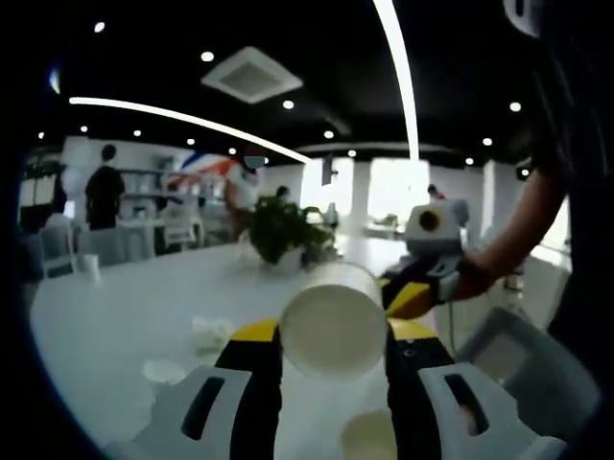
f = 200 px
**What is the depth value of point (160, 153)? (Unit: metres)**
Point (160, 153) sits 3.35 metres from the camera.

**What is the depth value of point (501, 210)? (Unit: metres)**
Point (501, 210) sits 3.40 metres from the camera.

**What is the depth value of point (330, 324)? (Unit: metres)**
Point (330, 324) sits 0.09 metres from the camera.

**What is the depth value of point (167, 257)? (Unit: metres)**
Point (167, 257) sits 0.81 metres from the camera.

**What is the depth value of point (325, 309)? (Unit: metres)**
Point (325, 309) sits 0.09 metres from the camera.

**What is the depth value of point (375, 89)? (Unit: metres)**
Point (375, 89) sits 2.47 metres from the camera.

